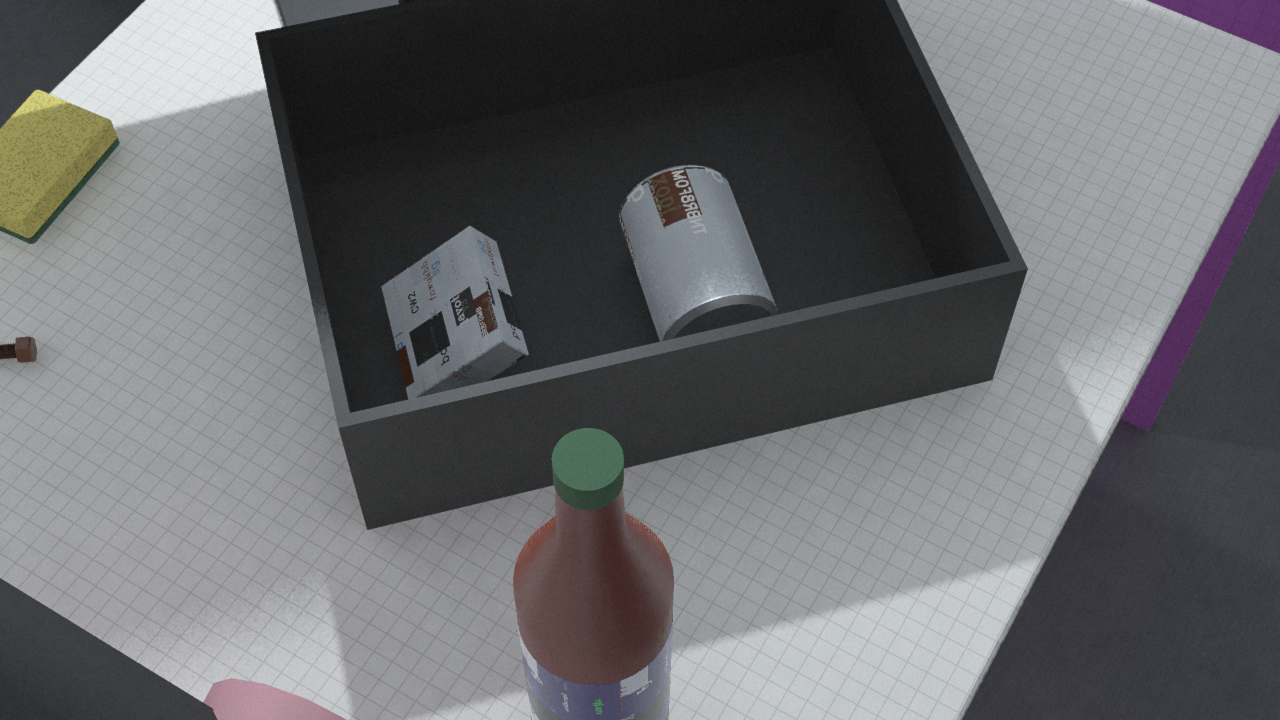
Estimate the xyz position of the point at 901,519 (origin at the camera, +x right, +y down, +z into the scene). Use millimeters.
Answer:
(157, 96, 1052)

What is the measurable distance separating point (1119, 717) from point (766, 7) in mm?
950

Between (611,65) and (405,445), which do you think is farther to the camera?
(611,65)

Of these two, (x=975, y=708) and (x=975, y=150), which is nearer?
(x=975, y=150)

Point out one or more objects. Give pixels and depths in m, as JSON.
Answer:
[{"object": "can", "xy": [693, 253], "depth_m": 1.059}, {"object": "sponge", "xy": [48, 161], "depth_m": 1.169}]

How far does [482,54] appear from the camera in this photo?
1.164m

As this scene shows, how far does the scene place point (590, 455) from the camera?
2.395 ft

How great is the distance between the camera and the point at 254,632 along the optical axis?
1012mm

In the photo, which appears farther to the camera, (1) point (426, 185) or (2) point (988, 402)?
(1) point (426, 185)

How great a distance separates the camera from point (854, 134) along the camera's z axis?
1211 millimetres

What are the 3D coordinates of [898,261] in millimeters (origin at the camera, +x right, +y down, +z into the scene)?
(170, -65, 1152)

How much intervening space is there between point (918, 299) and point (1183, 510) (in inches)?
41.50

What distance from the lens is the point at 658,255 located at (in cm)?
107.1

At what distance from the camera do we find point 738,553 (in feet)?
3.412

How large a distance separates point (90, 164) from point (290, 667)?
0.398 metres

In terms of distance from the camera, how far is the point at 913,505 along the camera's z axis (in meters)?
1.057

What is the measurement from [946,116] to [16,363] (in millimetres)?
603

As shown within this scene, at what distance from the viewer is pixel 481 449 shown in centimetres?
100.6
